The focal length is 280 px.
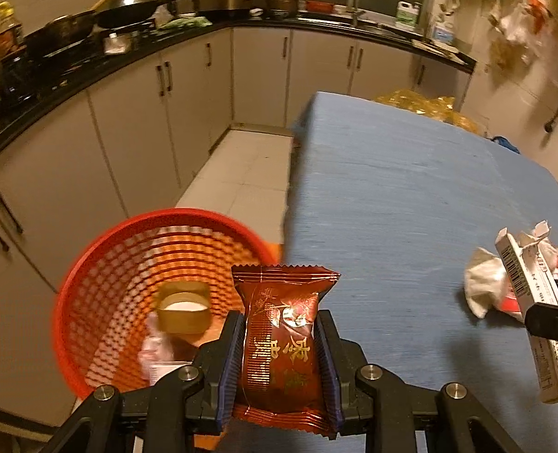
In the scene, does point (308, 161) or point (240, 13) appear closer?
point (308, 161)

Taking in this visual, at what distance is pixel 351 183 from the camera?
330mm

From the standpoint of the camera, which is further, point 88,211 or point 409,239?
point 88,211

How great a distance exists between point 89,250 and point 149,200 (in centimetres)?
89.9

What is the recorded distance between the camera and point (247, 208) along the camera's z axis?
133.2 centimetres

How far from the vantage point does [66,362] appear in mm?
152

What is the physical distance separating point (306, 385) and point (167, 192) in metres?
1.234

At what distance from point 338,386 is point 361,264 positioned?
7.32 inches

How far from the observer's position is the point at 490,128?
103.8 centimetres

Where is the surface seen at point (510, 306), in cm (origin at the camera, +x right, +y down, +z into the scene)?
(22.0, 7.1, 19.4)

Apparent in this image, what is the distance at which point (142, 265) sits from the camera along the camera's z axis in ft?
0.933

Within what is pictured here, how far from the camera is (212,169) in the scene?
5.019 ft

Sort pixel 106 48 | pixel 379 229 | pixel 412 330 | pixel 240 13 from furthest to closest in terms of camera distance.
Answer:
pixel 240 13 > pixel 106 48 > pixel 379 229 > pixel 412 330

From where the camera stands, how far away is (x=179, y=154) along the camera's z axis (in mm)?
1229

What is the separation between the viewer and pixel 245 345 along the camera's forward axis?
9.8 centimetres

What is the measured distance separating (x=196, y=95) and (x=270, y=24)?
630 millimetres

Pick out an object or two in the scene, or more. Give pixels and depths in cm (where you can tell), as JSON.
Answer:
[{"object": "red mesh basket", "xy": [105, 261]}, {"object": "red foil snack packet", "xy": [283, 348], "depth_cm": 9.7}, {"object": "gold tape roll", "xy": [183, 314], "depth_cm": 27.4}]

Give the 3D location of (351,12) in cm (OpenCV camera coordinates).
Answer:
(50.8, -153.1, 153.2)
